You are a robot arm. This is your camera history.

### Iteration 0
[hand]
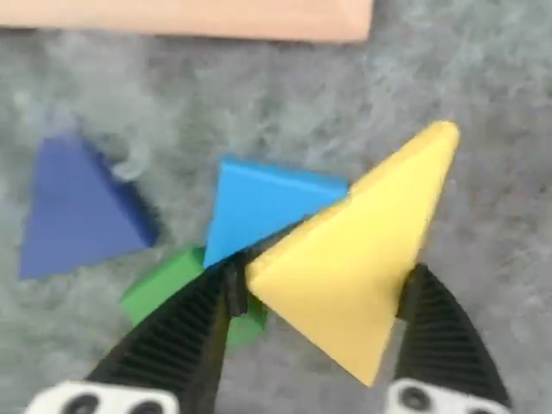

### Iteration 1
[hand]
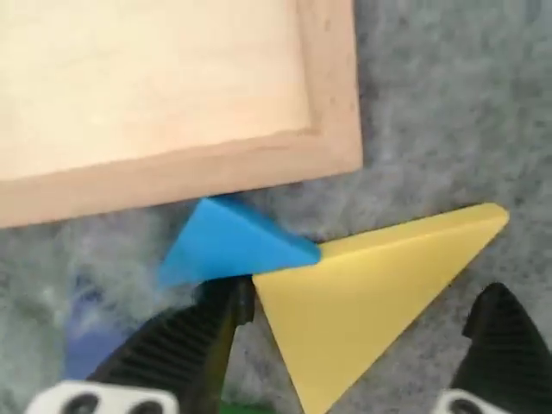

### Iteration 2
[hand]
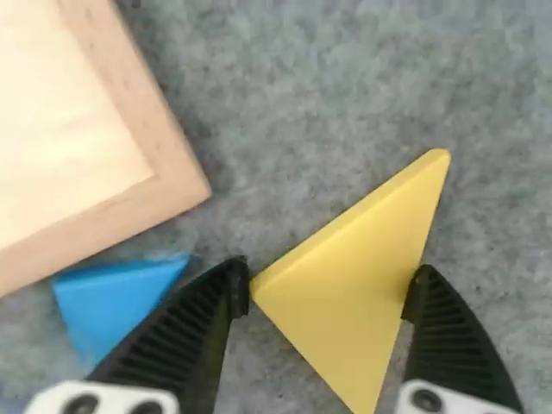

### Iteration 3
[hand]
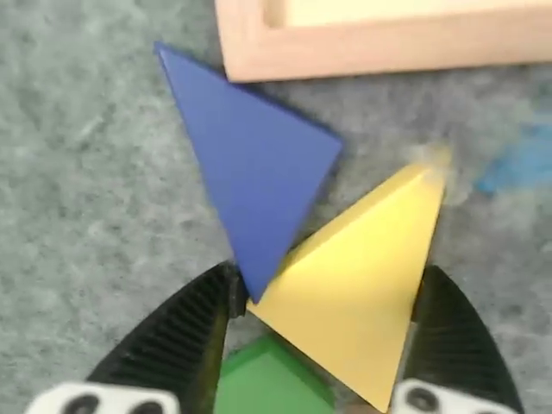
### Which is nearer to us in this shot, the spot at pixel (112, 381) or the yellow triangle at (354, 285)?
The spot at pixel (112, 381) is closer.

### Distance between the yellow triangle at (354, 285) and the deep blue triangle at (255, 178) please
Around 1.6 inches.

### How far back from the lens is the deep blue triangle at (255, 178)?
Around 3.8 inches.

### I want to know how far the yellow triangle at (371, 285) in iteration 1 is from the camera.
Roughly 4.5 inches from the viewpoint.

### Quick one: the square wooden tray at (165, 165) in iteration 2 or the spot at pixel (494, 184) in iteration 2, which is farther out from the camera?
The spot at pixel (494, 184) in iteration 2 is the more distant one.

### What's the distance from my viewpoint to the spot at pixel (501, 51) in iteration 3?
3.1 inches or so.

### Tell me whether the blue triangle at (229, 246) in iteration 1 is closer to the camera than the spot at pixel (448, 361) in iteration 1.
yes

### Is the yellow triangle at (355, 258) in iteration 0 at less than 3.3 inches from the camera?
no

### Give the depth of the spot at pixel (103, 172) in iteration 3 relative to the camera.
That's 4.2 inches.

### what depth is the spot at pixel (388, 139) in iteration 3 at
Close to 3.8 inches.

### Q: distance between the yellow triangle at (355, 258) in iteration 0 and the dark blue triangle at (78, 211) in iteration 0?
Straight line: 3.2 inches.

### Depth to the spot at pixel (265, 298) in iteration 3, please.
About 4.5 inches.

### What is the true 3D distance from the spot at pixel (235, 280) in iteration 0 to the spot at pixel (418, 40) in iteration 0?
Around 3.0 inches.

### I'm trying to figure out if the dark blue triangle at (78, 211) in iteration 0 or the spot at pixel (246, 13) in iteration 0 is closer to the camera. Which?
the spot at pixel (246, 13) in iteration 0

